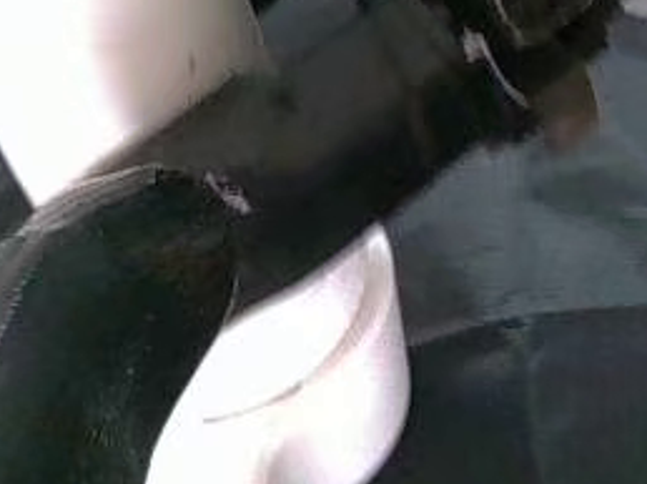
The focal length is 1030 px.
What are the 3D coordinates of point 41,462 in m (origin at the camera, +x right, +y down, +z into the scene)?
(-0.018, 0.014, 0.067)

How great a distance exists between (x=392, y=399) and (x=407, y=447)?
0.066ft

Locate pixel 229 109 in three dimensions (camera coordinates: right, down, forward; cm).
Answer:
(-1.2, -1.8, 13.7)

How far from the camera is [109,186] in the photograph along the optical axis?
0.308 feet

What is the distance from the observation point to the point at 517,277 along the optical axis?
28.4 cm

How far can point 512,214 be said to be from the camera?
0.979 ft

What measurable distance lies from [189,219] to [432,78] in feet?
0.151

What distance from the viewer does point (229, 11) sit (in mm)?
150

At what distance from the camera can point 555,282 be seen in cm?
28.0

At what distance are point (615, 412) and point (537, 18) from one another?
153 mm

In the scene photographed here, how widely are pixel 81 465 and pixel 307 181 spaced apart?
65 millimetres

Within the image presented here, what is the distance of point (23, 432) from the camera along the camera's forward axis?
67 mm

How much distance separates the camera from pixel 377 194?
0.134 metres

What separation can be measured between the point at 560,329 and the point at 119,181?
0.636ft

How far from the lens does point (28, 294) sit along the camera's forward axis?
7.5 centimetres

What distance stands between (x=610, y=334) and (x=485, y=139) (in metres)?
0.146

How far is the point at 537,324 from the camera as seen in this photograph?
0.272 m

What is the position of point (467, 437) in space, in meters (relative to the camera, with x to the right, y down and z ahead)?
(0.036, 0.048, 0.256)
